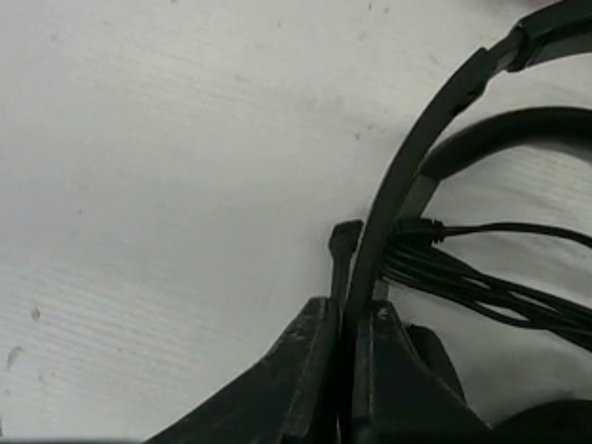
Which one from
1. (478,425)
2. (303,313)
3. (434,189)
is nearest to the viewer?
(478,425)

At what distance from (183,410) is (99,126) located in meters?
0.133

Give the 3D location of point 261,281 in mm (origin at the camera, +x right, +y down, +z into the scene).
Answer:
(-15, 27, 341)

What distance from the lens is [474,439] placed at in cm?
3.3

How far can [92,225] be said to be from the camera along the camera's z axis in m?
0.343

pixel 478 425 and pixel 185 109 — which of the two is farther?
pixel 185 109

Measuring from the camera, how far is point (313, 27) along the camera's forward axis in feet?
1.102

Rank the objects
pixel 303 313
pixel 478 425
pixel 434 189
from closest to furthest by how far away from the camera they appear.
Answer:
1. pixel 478 425
2. pixel 303 313
3. pixel 434 189

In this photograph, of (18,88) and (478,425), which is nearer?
(478,425)

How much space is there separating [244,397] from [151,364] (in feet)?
0.853

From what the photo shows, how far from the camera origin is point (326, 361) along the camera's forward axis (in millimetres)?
118

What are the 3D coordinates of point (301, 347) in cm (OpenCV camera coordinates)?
(0.1, 2.0, 11.6)

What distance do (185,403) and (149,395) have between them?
0.055 feet

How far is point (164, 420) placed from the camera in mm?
346

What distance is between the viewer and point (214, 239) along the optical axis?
341mm

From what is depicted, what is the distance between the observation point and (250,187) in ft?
1.115

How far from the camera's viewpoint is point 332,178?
0.338m

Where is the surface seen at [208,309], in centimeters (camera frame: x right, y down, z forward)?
(-3.9, 4.0, 34.3)

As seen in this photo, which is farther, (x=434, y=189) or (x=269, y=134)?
(x=269, y=134)

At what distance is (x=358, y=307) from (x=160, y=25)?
9.46 inches

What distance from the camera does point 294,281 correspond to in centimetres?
34.1

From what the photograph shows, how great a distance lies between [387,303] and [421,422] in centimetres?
6.0

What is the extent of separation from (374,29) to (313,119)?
1.92 inches
